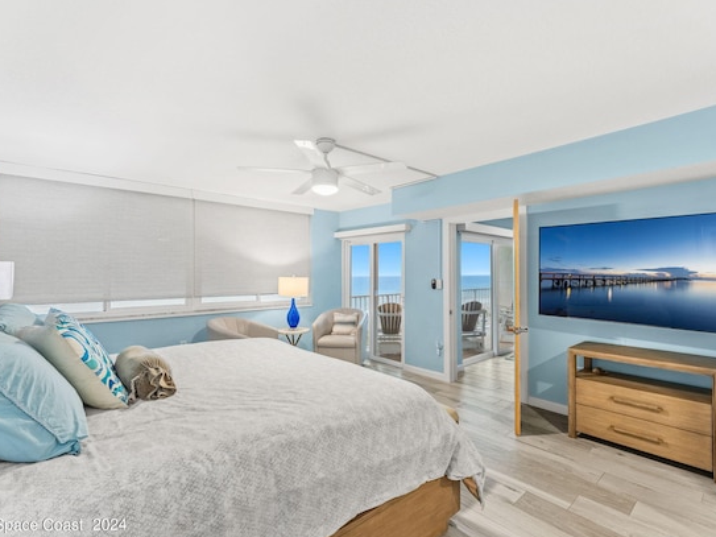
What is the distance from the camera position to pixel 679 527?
192 cm

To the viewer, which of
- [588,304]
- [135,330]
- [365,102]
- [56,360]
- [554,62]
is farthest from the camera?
[135,330]

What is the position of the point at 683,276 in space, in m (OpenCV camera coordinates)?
(2.42, 0.06, 2.66)

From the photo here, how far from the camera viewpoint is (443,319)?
4564 mm

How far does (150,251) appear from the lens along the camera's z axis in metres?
4.21

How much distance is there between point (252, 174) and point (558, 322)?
3397 mm

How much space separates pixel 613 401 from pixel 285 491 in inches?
105

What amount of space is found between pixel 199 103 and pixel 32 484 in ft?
6.59

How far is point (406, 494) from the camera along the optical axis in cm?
170

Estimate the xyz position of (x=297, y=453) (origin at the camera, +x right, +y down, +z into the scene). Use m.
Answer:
(-0.23, 0.71, 1.39)

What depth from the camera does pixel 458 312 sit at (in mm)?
4690

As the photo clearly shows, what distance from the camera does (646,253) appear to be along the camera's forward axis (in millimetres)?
2832

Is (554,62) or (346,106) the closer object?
(554,62)

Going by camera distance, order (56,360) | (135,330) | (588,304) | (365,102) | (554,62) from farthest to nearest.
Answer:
(135,330) → (588,304) → (365,102) → (554,62) → (56,360)

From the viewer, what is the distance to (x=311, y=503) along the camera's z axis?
138 centimetres

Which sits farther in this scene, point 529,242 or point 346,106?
point 529,242

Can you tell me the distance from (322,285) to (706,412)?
14.7 ft

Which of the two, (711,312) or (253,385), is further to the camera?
(711,312)

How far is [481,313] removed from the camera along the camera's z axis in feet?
18.6

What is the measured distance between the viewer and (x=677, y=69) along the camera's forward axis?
1845 mm

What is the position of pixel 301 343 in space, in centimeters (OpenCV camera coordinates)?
(-86, 115, 553)

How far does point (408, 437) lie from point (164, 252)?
12.3 ft

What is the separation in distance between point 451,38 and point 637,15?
2.44 ft
